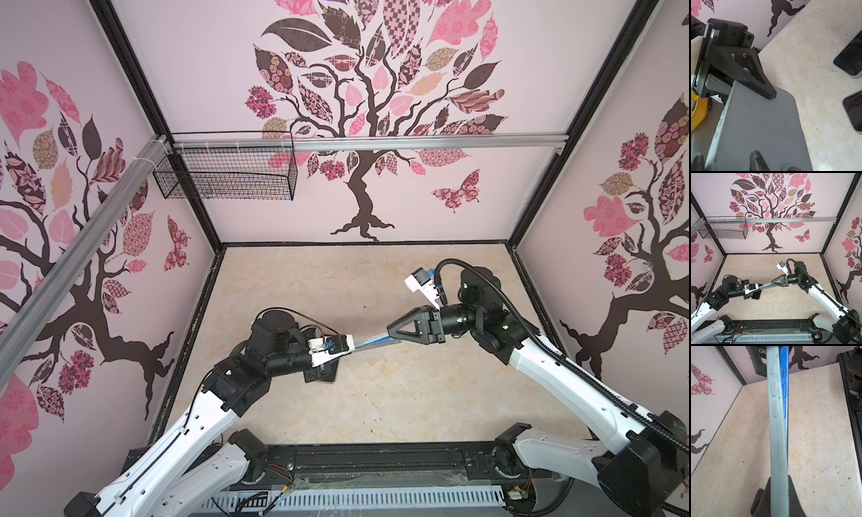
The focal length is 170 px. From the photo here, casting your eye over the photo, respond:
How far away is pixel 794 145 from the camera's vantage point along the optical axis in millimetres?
149

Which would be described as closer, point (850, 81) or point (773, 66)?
point (850, 81)

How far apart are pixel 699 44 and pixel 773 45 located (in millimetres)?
508

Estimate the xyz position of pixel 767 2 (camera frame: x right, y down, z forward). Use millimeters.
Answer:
(-37, -310, 678)

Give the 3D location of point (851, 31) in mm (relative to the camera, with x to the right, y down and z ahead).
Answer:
(178, -131, 489)

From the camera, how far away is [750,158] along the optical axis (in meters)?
0.095

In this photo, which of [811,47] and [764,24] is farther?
[764,24]

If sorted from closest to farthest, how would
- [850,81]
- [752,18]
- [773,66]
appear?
[850,81] → [773,66] → [752,18]

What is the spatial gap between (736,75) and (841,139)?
0.933 feet

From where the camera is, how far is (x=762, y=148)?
0.412ft

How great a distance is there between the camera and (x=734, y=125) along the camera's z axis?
127mm

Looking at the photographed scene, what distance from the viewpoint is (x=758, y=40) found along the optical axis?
2.548 feet

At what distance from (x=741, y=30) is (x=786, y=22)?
0.577 metres

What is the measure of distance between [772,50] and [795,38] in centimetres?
9.9

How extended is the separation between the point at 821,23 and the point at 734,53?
430 mm

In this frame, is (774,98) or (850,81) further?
(850,81)

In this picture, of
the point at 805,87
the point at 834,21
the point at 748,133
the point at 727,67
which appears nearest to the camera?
the point at 748,133

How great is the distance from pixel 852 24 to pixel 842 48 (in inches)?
2.67

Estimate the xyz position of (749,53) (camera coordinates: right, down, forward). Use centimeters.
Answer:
(-3.6, -4.0, 22.7)

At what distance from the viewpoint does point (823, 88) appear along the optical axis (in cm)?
47.0

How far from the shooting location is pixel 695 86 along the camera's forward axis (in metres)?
0.218

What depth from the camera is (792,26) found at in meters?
0.654

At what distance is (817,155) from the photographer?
41.4 centimetres
